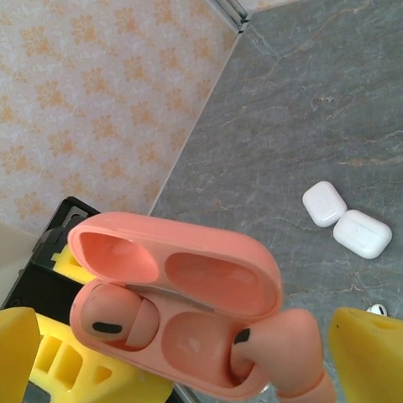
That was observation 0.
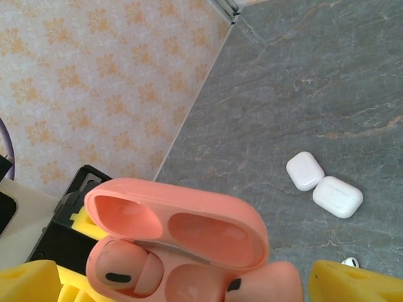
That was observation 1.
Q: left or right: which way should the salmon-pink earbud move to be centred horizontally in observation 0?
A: right
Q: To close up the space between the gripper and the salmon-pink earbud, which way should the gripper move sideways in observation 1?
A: left
